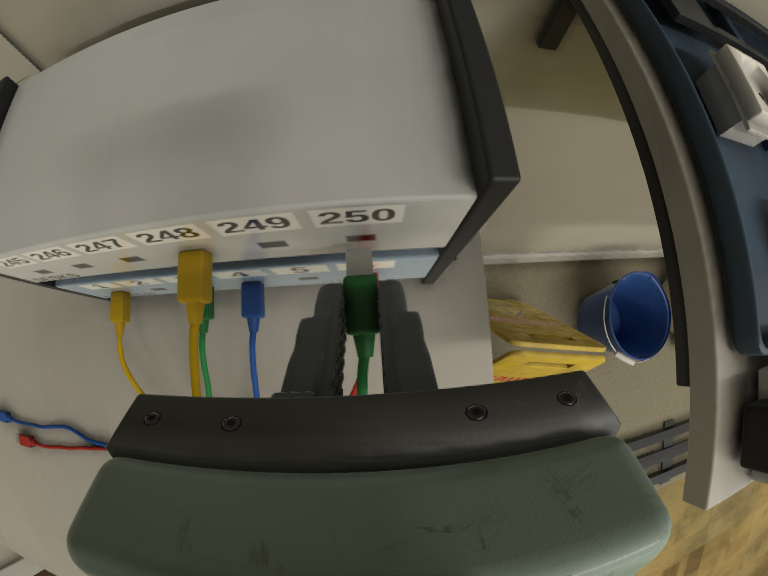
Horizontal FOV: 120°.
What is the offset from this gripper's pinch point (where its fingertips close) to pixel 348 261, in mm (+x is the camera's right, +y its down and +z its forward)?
(-6, -18, -2)

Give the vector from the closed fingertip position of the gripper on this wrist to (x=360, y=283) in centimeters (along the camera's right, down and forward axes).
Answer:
(0.0, -0.8, -0.6)

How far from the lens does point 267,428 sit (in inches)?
2.64

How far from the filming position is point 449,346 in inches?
12.30

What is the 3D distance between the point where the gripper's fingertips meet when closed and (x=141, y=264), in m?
0.133

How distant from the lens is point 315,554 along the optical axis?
0.043 meters

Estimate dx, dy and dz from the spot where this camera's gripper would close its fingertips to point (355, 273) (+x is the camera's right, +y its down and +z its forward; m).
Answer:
(-0.003, -0.012, -0.003)

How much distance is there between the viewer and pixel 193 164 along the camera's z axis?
129 mm

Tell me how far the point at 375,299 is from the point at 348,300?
0.46 inches

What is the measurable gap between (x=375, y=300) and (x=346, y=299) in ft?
0.041

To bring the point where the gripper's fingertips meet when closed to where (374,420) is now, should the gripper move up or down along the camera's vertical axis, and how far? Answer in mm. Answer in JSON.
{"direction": "down", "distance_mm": 20}

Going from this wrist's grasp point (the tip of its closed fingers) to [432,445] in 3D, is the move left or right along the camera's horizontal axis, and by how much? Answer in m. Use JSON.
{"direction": "right", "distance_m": 0.019}

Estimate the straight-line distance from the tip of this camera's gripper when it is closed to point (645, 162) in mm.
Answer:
180

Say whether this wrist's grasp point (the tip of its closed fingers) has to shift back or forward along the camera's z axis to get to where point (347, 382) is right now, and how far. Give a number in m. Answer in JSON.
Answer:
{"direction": "forward", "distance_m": 0.143}

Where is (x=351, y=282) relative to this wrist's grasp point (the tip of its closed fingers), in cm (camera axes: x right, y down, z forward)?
(-0.4, -0.8, -0.6)

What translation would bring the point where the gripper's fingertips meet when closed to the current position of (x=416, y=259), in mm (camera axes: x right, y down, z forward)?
(30, -23, 58)

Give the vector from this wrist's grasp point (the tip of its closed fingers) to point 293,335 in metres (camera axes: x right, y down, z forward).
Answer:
(-0.069, 0.036, 0.149)

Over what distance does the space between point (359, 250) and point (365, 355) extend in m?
0.046

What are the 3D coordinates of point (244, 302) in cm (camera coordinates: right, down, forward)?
(-9.9, 1.0, 24.6)

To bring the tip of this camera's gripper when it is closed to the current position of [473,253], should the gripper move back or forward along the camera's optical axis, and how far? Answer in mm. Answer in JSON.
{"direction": "forward", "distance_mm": 162}
